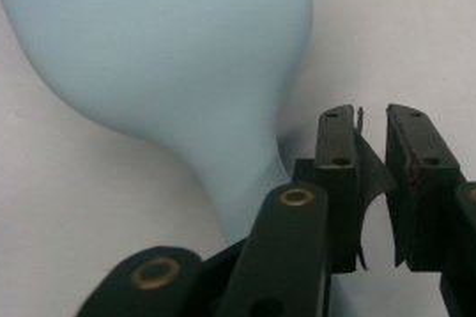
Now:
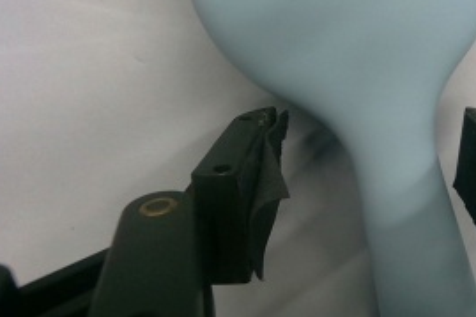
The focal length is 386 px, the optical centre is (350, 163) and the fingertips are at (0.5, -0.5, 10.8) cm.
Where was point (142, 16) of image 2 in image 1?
[16, 75]
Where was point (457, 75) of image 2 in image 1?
[314, 86]
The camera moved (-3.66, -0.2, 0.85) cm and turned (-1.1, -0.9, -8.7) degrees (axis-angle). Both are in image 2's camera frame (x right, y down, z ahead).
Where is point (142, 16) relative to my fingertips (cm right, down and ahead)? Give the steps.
Match in image 1: (16, 75)
Lens distortion: small
Corrected for the turn = (16, 75) rotated by (1.1, 0.9, 8.7) degrees = (42, 20)
Shift in x = 42 - 142 = -100 px
Pixels from centre = 42 - 350 = -308 px
Depth = (focal length * move right - pixels from centre * move ahead) / shift = (386 * (-3.66) - (-308) * 0.85) / (-100) = (-1412.76 - (-261.8)) / (-100) = -1150.96 / (-100) = 11.5 cm
Right of the camera = (x - centre x) * depth / focal length = (142 - 350) * 11.5 / 386 = -6.2 cm
Down from the camera = (y - centre y) * depth / focal length = (16 - 163) * 11.5 / 386 = -4.4 cm
Offset = (right, down, depth) - fingertips = (-6.2, -4.4, 11.5) - (0.5, -0.5, 10.8) = (-6.7, -3.9, 0.7) cm
Between the fingers? no
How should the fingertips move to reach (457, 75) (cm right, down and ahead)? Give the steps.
Match in image 1: (314, 86)
Lens distortion: small
Corrected for the turn = (314, 86) rotated by (1.1, 0.9, 8.7) degrees = (333, 74)
Shift in x = 333 - 457 = -124 px
Pixels from centre = 333 - 350 = -17 px
Depth = (focal length * move right - pixels from centre * move ahead) / shift = (386 * (-3.66) - (-17) * 0.85) / (-124) = (-1412.76 - (-14.45)) / (-124) = -1398.31 / (-124) = 11.3 cm
Right of the camera = (x - centre x) * depth / focal length = (457 - 350) * 11.3 / 386 = 3.1 cm
Down from the camera = (y - centre y) * depth / focal length = (75 - 163) * 11.3 / 386 = -2.6 cm
Offset = (right, down, depth) - fingertips = (3.1, -2.6, 11.3) - (0.5, -0.5, 10.8) = (2.6, -2.1, 0.5) cm
Between the fingers? no
